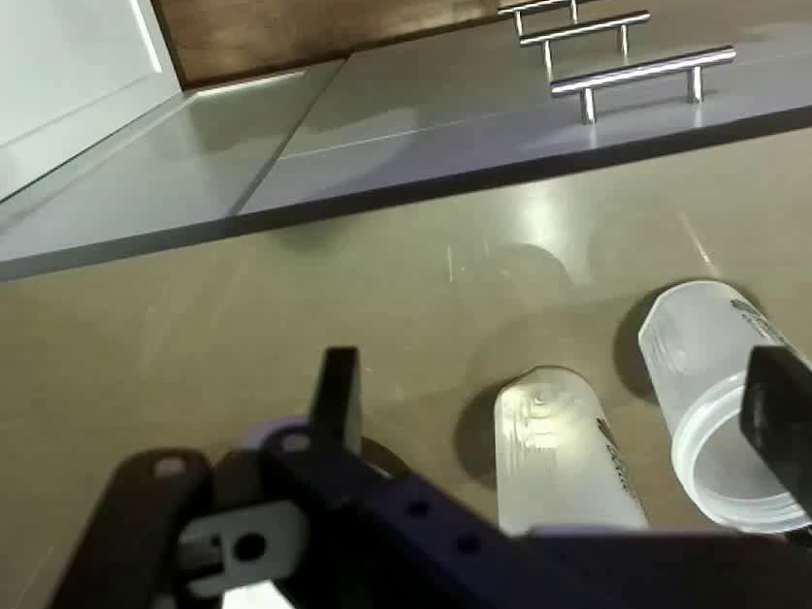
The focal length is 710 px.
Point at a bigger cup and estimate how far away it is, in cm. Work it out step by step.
Location: (561, 441)
Edges: (494, 452), (616, 446)
Size in pixels = sqrt((616 - 494)**2 + (452 - 446)**2) = 122 px
True size ~ 7.2 cm
Distance from the camera = focal length * true size / size in pixels = 710 * 7.2 / 122 = 41.9 cm
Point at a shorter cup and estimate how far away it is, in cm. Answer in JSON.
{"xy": [704, 363], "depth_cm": 36.5}
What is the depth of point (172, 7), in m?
1.34
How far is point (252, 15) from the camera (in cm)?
134.4
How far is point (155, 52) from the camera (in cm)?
120.7
